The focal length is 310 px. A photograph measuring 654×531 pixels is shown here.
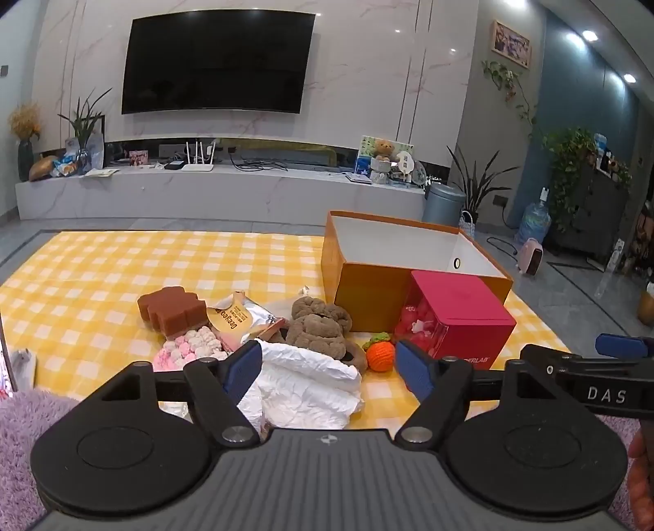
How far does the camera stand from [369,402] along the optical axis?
1.094 ft

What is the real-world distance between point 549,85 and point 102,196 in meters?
3.480

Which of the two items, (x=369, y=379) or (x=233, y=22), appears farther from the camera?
(x=233, y=22)

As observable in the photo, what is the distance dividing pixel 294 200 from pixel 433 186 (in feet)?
2.786

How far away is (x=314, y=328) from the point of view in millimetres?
355

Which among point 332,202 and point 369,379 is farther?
point 332,202

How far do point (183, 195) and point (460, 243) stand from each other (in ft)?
5.244

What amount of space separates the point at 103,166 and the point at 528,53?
10.885 feet

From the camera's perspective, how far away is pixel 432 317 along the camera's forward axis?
0.357 m

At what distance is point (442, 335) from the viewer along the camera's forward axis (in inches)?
12.05

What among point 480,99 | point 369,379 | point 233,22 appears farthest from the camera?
point 480,99

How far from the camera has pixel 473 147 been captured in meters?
1.965

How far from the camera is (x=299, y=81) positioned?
153.2 cm

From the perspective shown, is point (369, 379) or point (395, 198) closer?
point (369, 379)

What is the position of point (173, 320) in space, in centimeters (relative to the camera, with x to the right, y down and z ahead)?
(-18.9, 5.5, 34.5)

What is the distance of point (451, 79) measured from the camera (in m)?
1.676

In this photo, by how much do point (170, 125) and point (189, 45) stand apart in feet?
1.777

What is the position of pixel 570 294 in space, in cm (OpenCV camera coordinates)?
(163.3, 12.4, 158.4)

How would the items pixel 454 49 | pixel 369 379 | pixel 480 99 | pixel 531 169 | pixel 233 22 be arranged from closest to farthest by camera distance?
pixel 369 379 → pixel 233 22 → pixel 454 49 → pixel 480 99 → pixel 531 169

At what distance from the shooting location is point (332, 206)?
1.824 meters

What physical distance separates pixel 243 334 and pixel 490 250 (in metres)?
2.102

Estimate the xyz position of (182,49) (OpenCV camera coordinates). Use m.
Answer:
(-0.850, -1.337, 1.295)

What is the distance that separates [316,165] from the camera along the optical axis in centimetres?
192.7
